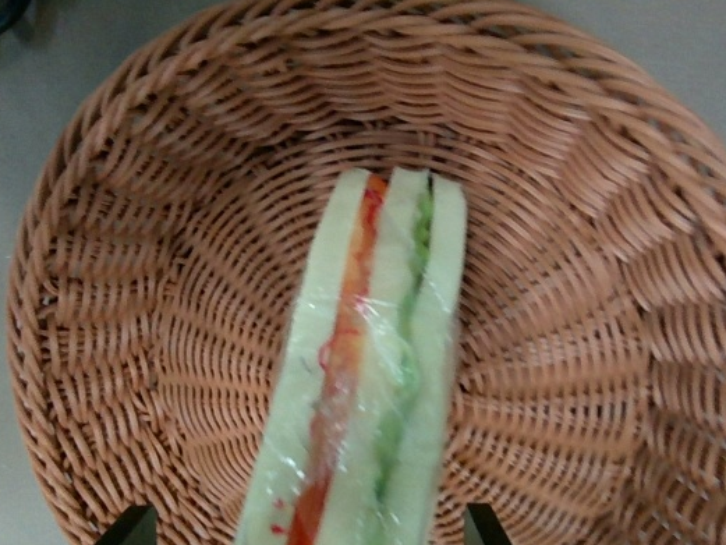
So how far away from us is the basket near 604,233 in this picture?
(a) 9.0 cm
(b) 18.7 cm
b

What's the depth to the sandwich near 368,400?
(a) 14.0 cm
(b) 5.1 cm
(c) 8.5 cm
a

what is distance between the sandwich near 368,400 and the basket near 604,233
(a) 21.7 cm
(b) 89.6 cm
(c) 44.1 cm
(d) 10.7 cm
d

Checking: how far is the spot at pixel 701,407 from my camera right now?
(a) 17.4 cm
(b) 42.3 cm
(c) 11.2 cm
(d) 27.2 cm
a

How far would I have to move to get from the spot at pixel 484,131 to the spot at pixel 117,289 in a straight line?
(a) 28.0 cm
(b) 16.6 cm
b

Along the viewing direction, how far away is the spot at pixel 484,131?
(a) 97.8 cm
(b) 56.8 cm
(c) 19.2 cm
(d) 33.0 cm
c

between the spot at pixel 117,289 and the spot at pixel 584,9 which is further from camera
(a) the spot at pixel 584,9
(b) the spot at pixel 117,289
b

Report the depth value at the spot at pixel 358,432.
(a) 13.5 cm
(b) 7.4 cm
a

